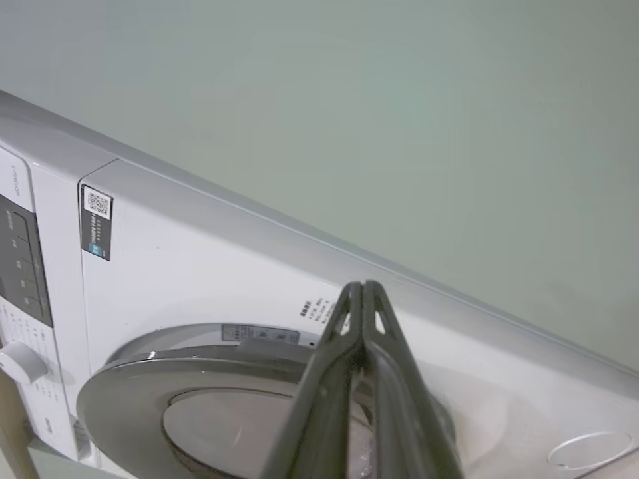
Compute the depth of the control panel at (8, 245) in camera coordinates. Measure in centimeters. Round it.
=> 30
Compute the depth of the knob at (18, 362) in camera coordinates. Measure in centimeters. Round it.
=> 38
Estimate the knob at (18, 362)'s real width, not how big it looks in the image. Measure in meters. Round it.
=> 0.06
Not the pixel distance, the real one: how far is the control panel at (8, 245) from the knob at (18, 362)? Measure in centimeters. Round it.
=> 18
